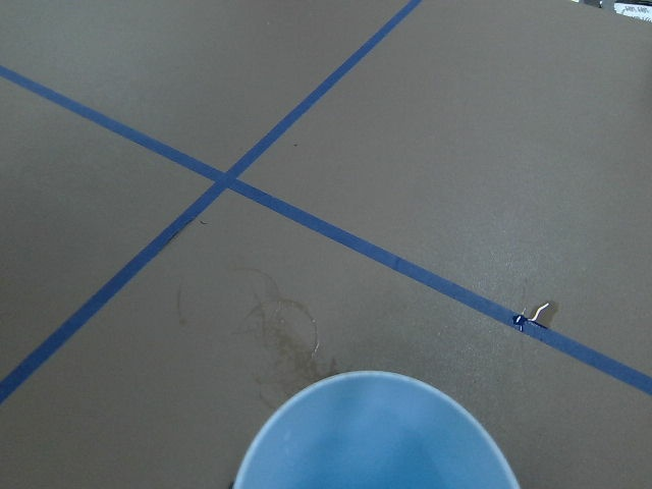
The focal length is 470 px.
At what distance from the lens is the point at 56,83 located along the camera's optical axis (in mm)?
395

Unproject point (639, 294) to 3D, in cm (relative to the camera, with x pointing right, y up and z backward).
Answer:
(18.8, -3.1, -28.1)

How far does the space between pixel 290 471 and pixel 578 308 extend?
0.642 ft

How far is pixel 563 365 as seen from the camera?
254 millimetres

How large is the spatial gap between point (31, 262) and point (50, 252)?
0.040 feet

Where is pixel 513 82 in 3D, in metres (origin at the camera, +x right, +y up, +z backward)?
(0.162, 0.139, -0.405)

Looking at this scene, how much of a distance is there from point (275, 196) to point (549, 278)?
183mm

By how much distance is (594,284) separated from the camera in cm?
28.5

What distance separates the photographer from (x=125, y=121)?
0.367m

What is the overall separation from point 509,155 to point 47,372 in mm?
331

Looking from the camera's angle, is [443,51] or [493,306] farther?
[443,51]

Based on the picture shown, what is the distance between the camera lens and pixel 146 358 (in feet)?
0.830

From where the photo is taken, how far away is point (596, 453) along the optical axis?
0.748 feet

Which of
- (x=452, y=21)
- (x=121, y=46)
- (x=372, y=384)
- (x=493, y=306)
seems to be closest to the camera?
(x=372, y=384)

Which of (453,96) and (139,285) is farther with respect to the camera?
(453,96)

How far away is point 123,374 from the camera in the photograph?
9.75 inches

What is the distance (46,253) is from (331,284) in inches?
7.05

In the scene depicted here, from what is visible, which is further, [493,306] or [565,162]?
[565,162]

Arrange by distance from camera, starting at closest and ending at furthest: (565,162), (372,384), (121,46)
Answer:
(372,384) < (565,162) < (121,46)

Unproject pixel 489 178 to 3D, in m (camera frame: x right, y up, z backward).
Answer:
(0.117, 0.046, -0.336)

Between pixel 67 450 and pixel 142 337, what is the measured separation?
2.48 inches

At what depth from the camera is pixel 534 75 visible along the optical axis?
412 millimetres

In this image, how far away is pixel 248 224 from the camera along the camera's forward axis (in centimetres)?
30.8
